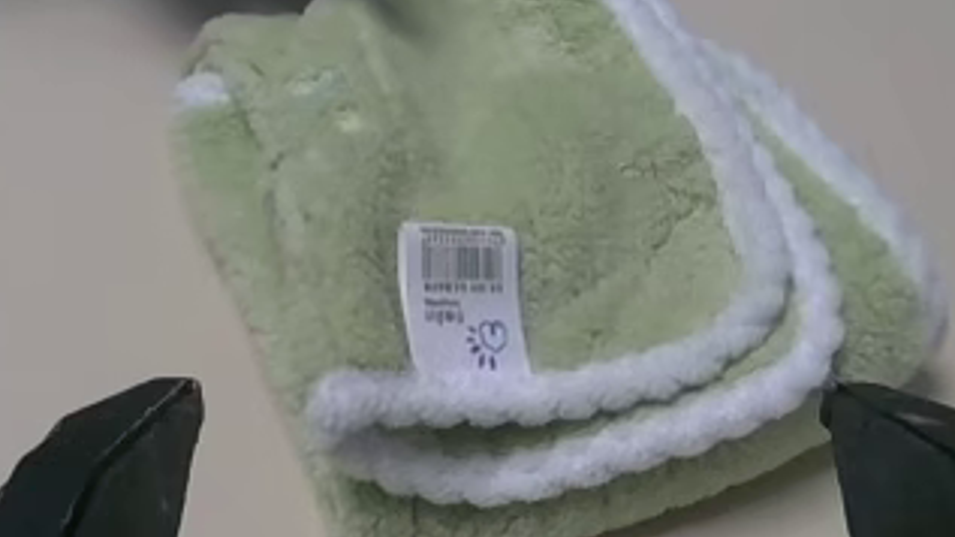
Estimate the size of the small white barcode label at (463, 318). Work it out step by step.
Real size ~ 3.0 cm
Opposite edges: (455, 223), (469, 373)
Size in pixels = sqrt((469 - 455)**2 + (373 - 223)**2) = 151 px
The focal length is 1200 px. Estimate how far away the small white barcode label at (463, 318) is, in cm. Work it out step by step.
Depth = focal length * real size / size in pixels = 1200 * 3.0 / 151 = 23.8 cm
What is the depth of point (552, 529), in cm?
23.1
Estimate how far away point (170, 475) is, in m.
0.115
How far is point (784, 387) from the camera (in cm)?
23.3
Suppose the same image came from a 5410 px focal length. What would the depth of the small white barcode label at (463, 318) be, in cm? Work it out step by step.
Depth = focal length * real size / size in pixels = 5410 * 3.0 / 151 = 107.5 cm
